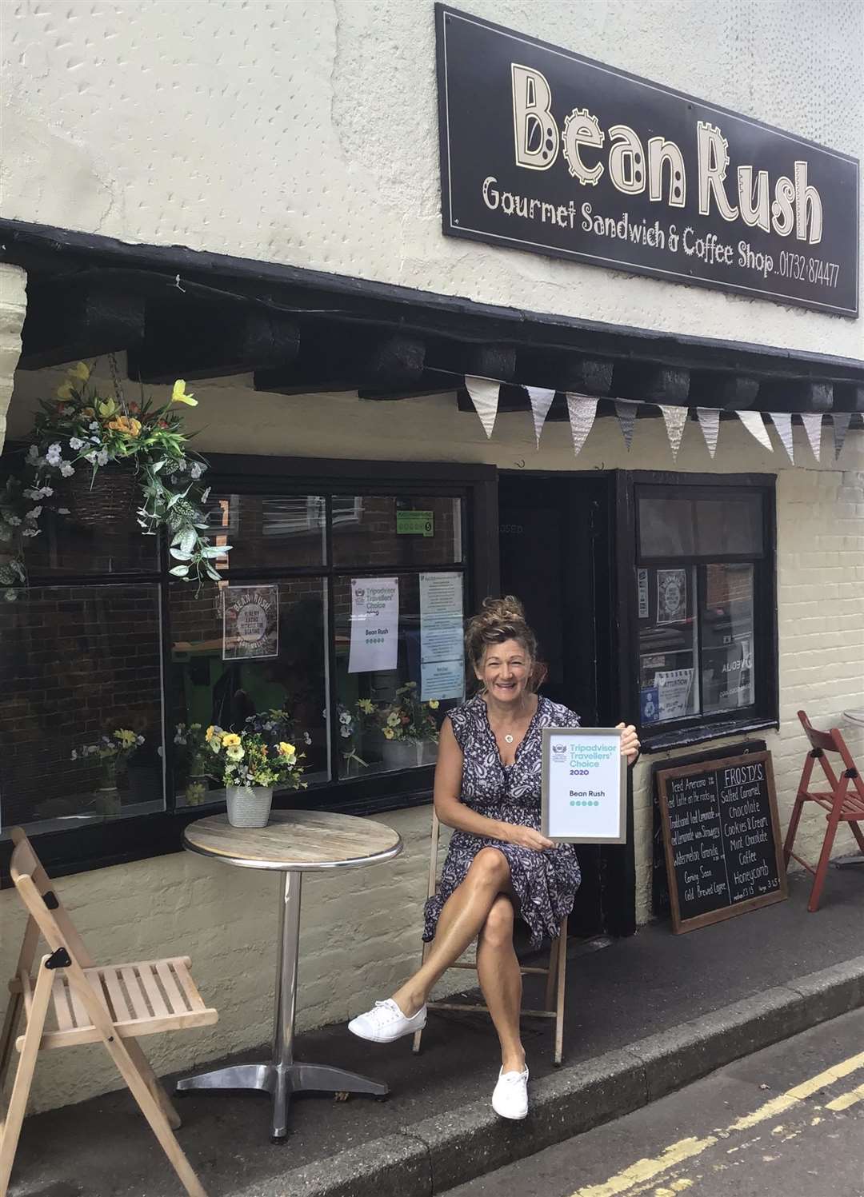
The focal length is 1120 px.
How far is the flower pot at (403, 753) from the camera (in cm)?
493.0
